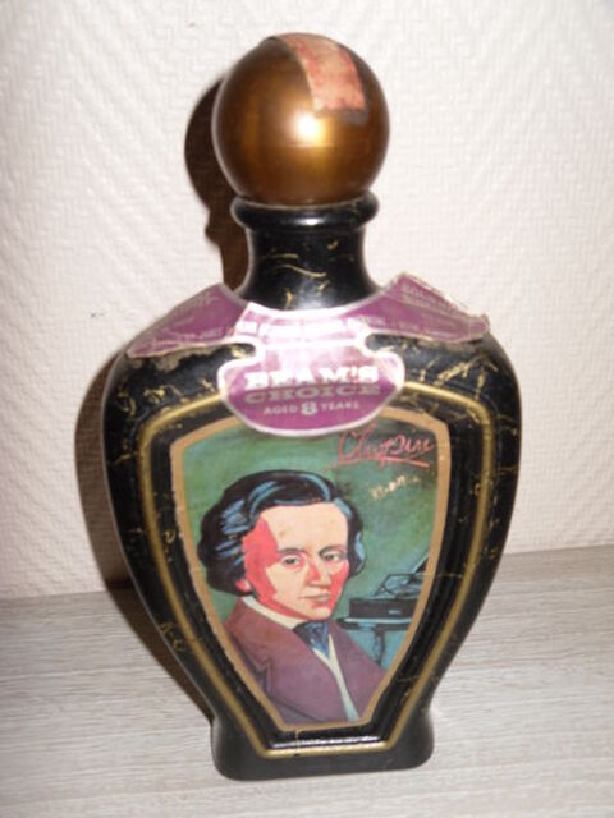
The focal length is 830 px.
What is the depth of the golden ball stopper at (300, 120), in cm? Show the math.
Edge pixels: (211, 121), (390, 122)
True size: about 5.3 cm
Apparent size = sqrt((390 - 211)^2 + (122 - 121)^2) = 179 px
Distance from the camera = focal length * true size / apparent size = 830 * 5.3 / 179 = 24.6 cm
